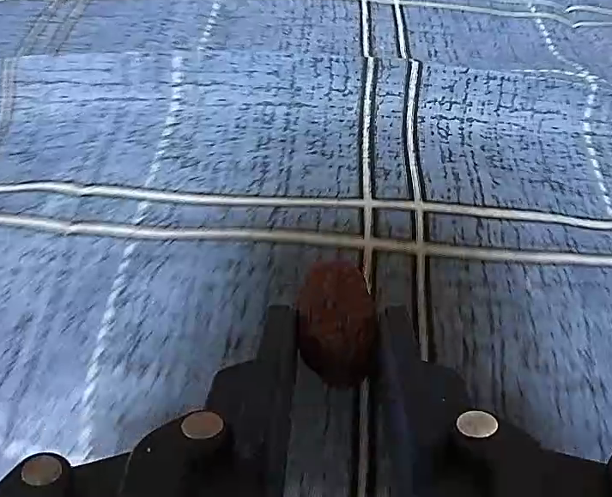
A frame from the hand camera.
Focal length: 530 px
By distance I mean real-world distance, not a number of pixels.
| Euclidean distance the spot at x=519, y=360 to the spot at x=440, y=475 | 7 centimetres |
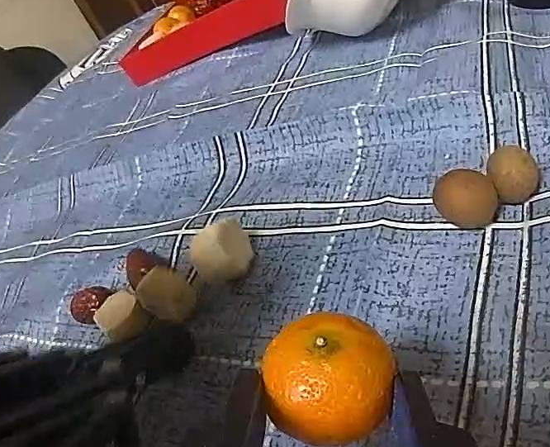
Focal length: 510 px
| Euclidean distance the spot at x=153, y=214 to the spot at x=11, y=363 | 14 centimetres |
